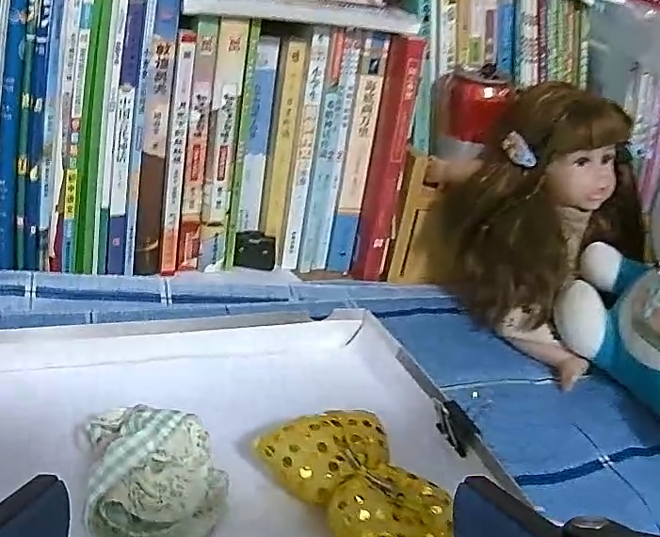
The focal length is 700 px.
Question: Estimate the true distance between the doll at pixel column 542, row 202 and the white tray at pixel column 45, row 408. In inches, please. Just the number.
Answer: 16.5

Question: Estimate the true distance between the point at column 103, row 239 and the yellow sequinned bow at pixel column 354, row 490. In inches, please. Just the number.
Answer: 13.0

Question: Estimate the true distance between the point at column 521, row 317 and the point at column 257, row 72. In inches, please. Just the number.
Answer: 12.0

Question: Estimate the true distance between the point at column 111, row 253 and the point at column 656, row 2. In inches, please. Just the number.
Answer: 25.0

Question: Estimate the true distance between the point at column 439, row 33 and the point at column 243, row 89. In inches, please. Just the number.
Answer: 7.9

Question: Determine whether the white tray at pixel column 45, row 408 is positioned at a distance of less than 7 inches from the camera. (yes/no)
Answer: no

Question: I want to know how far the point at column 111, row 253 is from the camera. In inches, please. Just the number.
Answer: 22.8

